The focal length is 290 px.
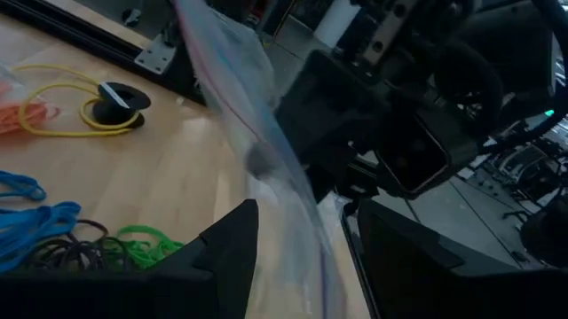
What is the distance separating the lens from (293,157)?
0.15 meters

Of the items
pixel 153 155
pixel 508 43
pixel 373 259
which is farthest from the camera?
pixel 153 155

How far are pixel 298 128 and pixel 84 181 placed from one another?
0.28 meters

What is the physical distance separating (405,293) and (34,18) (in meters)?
0.64

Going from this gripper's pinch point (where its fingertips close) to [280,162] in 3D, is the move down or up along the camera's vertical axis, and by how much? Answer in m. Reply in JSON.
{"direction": "up", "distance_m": 0.019}

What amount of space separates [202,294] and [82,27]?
63.9 cm

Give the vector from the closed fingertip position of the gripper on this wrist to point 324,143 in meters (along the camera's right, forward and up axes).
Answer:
(0.012, 0.053, 0.029)

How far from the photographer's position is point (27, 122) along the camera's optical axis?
1.013 feet

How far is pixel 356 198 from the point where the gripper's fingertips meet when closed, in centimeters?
69.5

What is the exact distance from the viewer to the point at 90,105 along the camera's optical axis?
1.331ft

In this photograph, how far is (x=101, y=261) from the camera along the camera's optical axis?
253 mm

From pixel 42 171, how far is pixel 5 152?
38 mm

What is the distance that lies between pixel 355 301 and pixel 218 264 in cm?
41.1

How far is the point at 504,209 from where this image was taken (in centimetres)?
426.7

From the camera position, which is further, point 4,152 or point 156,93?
point 156,93

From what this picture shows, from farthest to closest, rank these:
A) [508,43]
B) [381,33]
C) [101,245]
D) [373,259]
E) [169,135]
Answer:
[169,135] → [101,245] → [508,43] → [381,33] → [373,259]

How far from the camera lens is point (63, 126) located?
0.35 meters

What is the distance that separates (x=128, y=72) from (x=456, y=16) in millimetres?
537

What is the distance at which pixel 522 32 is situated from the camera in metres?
0.17

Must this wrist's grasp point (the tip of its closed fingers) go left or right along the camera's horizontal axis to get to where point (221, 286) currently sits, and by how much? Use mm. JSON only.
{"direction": "left", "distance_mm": 24}

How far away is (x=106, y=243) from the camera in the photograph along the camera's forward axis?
0.27 metres

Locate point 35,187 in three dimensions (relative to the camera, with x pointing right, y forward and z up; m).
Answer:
(-0.241, 0.273, -0.024)

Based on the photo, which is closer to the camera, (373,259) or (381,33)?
(373,259)

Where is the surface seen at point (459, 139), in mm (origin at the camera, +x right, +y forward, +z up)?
(108, 178, 14)

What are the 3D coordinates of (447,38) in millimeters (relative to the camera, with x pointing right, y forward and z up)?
(79, 139, 61)

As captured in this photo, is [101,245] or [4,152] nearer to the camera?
[101,245]

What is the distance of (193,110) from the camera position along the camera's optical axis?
54.5cm
